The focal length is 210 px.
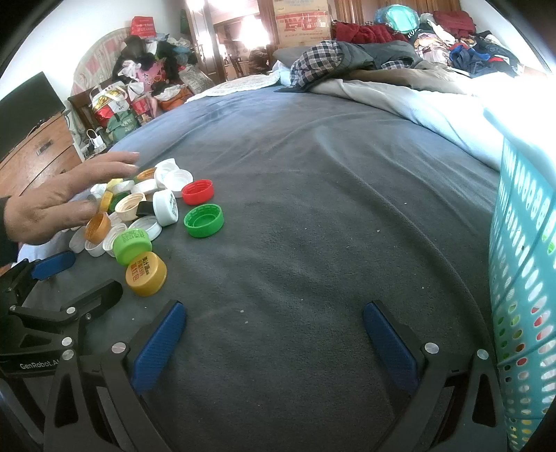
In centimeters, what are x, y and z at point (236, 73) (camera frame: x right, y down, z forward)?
(-69.5, -313.8, 309.3)

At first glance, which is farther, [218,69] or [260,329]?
[218,69]

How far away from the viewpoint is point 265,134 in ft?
0.941

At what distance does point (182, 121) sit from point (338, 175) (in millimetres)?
460

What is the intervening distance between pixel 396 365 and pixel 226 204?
160mm

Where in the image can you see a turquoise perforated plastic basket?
[521, 261]

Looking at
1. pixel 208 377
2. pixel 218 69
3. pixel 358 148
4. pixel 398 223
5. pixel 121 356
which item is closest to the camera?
pixel 121 356

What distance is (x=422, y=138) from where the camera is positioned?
262 mm

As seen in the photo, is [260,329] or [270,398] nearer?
[270,398]

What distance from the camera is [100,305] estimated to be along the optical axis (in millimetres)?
100

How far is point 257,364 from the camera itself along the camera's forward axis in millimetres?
84

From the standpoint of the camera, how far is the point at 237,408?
0.070m

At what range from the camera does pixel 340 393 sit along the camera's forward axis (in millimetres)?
71

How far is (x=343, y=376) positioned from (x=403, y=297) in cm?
5.5

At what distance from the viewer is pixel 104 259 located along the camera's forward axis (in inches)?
5.67

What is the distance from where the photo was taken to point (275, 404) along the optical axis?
0.071m

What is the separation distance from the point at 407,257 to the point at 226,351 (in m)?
0.117

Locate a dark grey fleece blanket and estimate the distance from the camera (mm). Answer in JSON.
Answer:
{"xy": [313, 209], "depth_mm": 154}

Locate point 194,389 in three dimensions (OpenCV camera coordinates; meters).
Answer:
(-0.036, 0.069, 0.076)
